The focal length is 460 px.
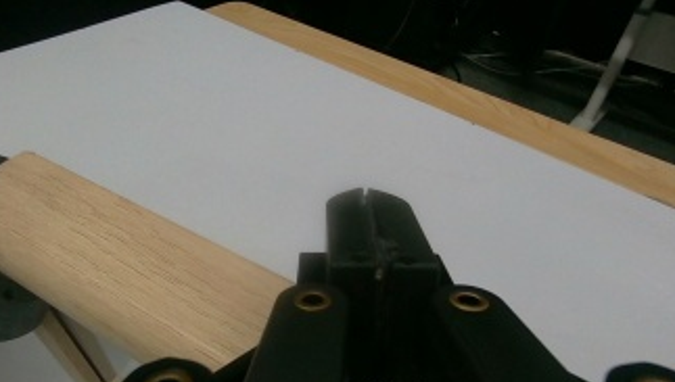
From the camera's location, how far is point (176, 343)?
0.096 metres

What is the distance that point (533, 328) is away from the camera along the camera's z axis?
0.241 meters

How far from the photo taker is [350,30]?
155.0 centimetres

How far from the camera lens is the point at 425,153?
355 mm

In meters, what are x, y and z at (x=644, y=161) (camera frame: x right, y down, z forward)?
(0.266, -0.025, 0.403)

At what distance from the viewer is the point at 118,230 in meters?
0.116

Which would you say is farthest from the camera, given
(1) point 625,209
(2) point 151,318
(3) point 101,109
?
(3) point 101,109

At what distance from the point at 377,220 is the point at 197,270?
0.048 m

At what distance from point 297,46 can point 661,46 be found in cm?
139.5

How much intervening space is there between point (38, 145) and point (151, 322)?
11.77 inches

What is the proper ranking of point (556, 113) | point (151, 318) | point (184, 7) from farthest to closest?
point (556, 113), point (184, 7), point (151, 318)

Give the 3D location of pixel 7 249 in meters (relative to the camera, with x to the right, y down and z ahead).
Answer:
(-0.083, 0.015, 0.110)

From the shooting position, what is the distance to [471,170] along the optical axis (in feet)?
1.129

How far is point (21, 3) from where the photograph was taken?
2.776ft

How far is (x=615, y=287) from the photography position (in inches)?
10.57

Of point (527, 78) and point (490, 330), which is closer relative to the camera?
point (490, 330)

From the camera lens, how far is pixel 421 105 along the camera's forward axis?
1.346ft

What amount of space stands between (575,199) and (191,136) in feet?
0.941

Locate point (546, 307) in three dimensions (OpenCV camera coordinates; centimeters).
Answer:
(11.5, 6.5, 25.2)

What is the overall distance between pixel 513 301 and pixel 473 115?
235 millimetres

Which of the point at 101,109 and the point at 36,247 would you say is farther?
the point at 101,109

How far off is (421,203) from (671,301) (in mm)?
153

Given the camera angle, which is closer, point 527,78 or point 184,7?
point 184,7
